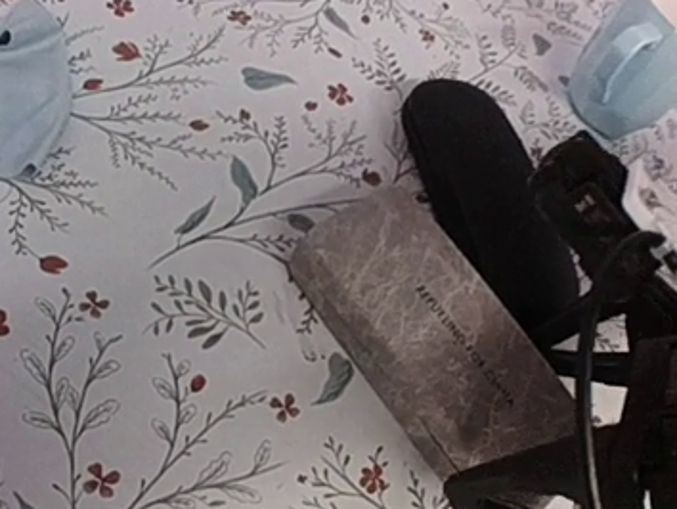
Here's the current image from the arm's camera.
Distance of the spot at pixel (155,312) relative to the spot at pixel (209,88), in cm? It's about 13.9 centimeters.
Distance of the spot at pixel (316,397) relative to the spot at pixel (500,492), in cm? It's about 9.5 centimeters.
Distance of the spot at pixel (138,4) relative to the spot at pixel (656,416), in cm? It's about 34.5 centimeters.
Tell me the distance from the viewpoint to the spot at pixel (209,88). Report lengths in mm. Somewhere near 346 millimeters.
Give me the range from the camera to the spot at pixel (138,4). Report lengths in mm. It's 361 millimeters away.
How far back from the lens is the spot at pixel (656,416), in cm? Maybe 19.0 centimeters.
